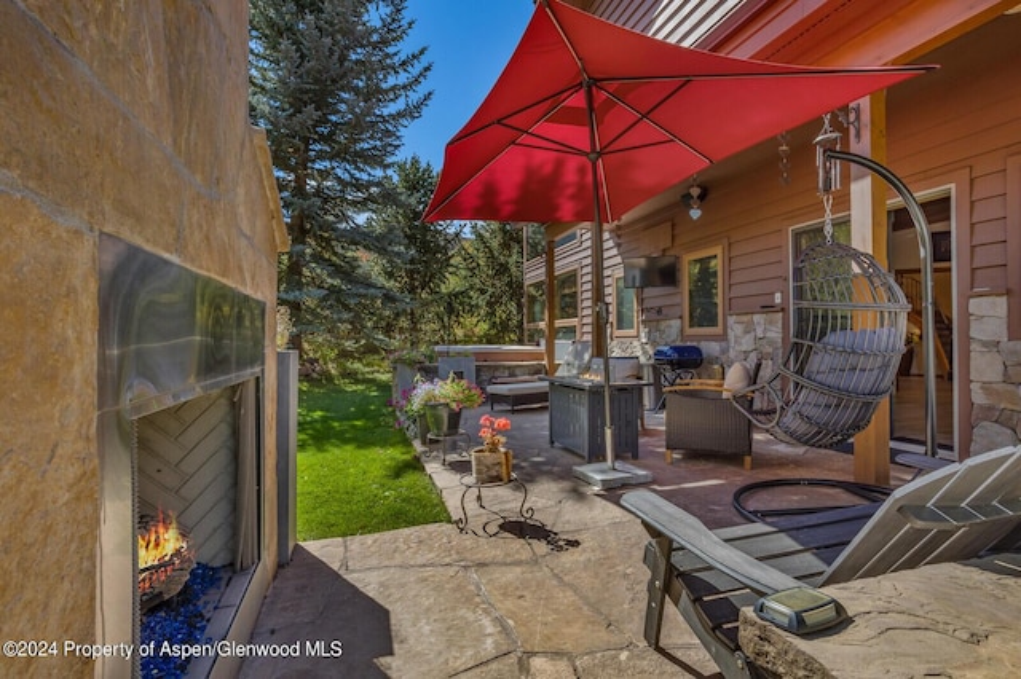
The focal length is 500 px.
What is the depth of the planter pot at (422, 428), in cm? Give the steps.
Edge pixels: (419, 414), (426, 445)
Real size ≈ 28.9 cm
Apparent size = √((426 − 419)² + (445 − 414)²) = 32 px
Depth = focal length × real size ÷ apparent size = 500 × 28.9 ÷ 32 = 451.6 cm
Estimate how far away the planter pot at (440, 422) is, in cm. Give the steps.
Edge pixels: (426, 418), (461, 418)
Real size ≈ 28.8 cm
Apparent size = 461 − 426 = 35 px
Depth = focal length × real size ÷ apparent size = 500 × 28.8 ÷ 35 = 411.4 cm
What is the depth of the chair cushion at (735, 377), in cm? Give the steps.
Edge pixels: (737, 361), (737, 392)
Real size ≈ 24.5 cm
Apparent size = 392 − 361 = 31 px
Depth = focal length × real size ÷ apparent size = 500 × 24.5 ÷ 31 = 395.2 cm
